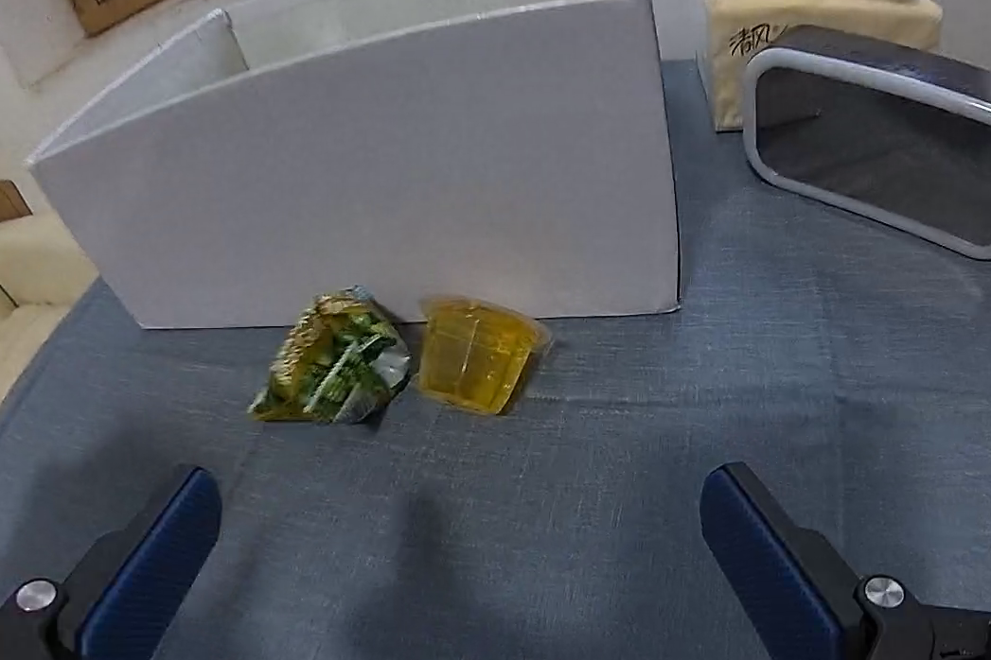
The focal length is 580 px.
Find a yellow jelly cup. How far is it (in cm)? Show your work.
Pixel: (475, 354)
Edge pixels: (464, 410), (490, 303)
Apparent size = sqrt((490 - 464)**2 + (410 - 303)**2) = 110 px
Actual size ~ 3.6 cm
Distance from the camera = focal length * actual size / apparent size = 580 * 3.6 / 110 = 19.0 cm
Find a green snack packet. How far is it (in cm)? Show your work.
Pixel: (334, 361)
Edge pixels: (285, 338), (386, 407)
Apparent size = sqrt((386 - 285)**2 + (407 - 338)**2) = 122 px
Actual size ~ 4.5 cm
Distance from the camera = focal length * actual size / apparent size = 580 * 4.5 / 122 = 21.4 cm
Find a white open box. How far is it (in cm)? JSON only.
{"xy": [370, 178], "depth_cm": 18.9}
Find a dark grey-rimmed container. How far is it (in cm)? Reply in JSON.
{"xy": [893, 139], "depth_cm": 17.7}
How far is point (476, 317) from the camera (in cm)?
18.8
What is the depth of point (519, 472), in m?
0.178
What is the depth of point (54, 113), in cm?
72.1
